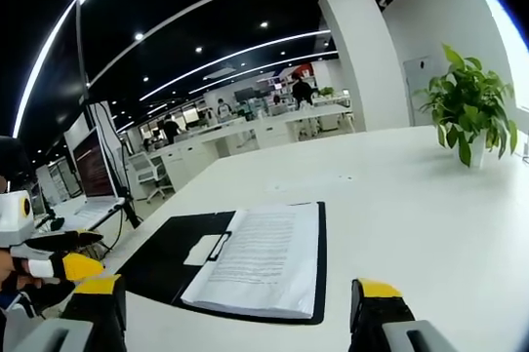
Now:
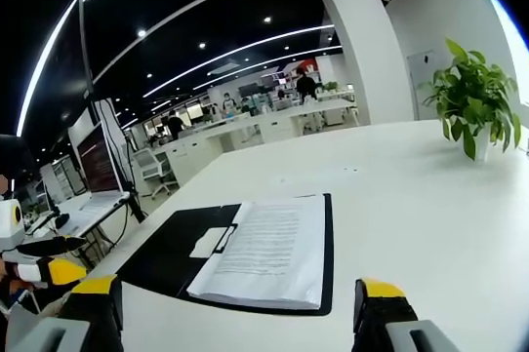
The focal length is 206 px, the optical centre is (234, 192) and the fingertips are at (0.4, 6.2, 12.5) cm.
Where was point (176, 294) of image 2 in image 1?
[170, 302]
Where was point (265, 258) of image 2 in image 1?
[259, 267]
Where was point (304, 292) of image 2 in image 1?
[296, 302]
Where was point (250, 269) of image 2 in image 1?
[243, 278]
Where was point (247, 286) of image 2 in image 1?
[240, 294]
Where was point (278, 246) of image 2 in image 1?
[272, 255]
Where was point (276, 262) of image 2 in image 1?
[269, 271]
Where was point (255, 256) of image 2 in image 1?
[248, 265]
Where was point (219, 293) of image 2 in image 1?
[212, 301]
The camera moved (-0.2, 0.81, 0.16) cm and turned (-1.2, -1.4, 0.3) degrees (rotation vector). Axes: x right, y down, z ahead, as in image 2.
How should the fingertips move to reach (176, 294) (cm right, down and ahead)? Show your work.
In image 1: (170, 302)
Lens distortion: too large to triangulate
Depth by eye ~ 32.8 cm
Right of the camera ~ -10.5 cm
Down from the camera ~ 18.4 cm
Offset = (right, down, depth) - fingertips = (-10.5, 18.4, 32.8) - (0.4, 6.2, 12.5) = (-10.9, 12.2, 20.3) cm
Between the fingers? no
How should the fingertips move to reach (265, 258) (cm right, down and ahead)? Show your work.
In image 1: (259, 267)
Lens distortion: small
Without the rotation = (259, 267) rotated by (1.2, 1.4, -0.3) degrees = (264, 262)
Parallax in y = 262 - 258 = 4 px, too small to triangulate
Depth by eye ~ 33.3 cm
Right of the camera ~ 5.3 cm
Down from the camera ~ 11.2 cm
Offset = (right, down, depth) - fingertips = (5.3, 11.2, 33.3) - (0.4, 6.2, 12.5) = (4.9, 5.0, 20.8) cm
Between the fingers? no
